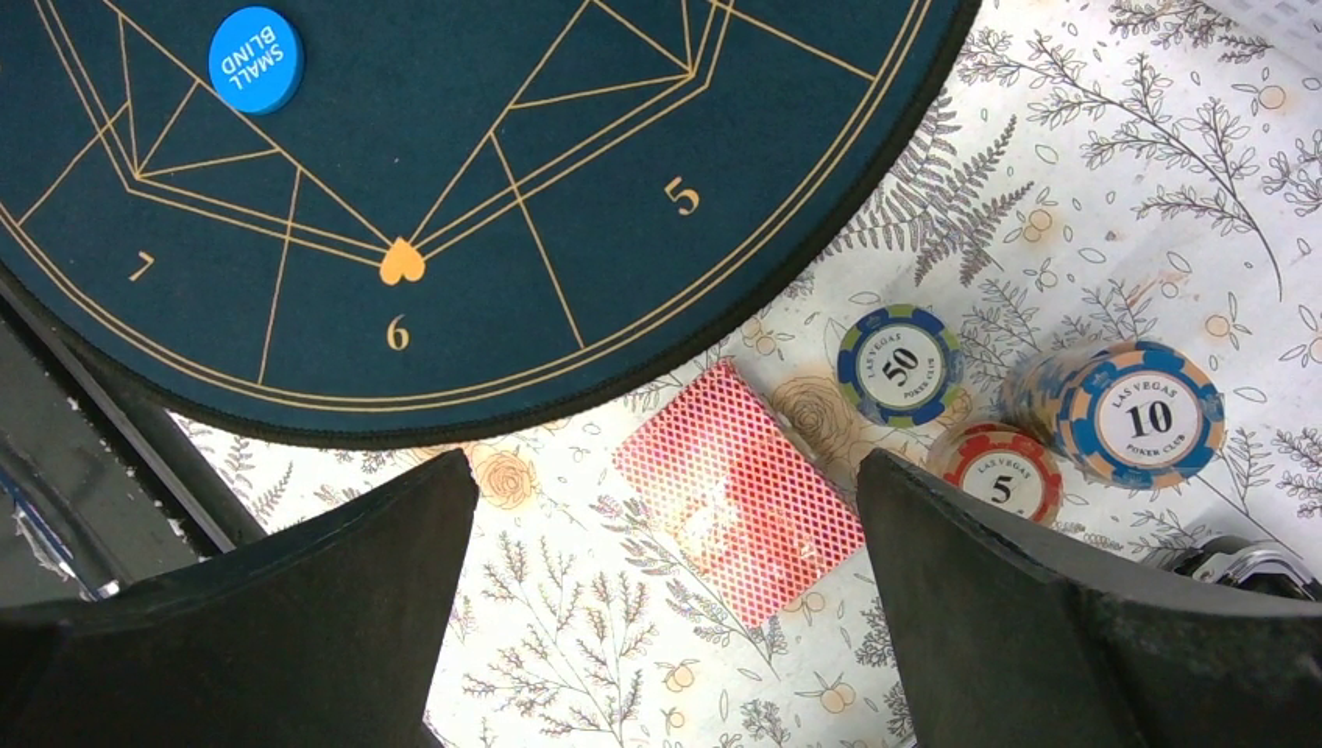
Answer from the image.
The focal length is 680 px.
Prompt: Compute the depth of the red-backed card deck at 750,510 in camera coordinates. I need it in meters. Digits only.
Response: 0.274

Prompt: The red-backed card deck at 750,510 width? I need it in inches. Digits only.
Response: 2.5

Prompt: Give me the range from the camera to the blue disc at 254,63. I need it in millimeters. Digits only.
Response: 324

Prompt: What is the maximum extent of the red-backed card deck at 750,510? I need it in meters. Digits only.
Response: 0.092

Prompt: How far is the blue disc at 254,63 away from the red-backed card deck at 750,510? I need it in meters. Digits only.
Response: 0.317

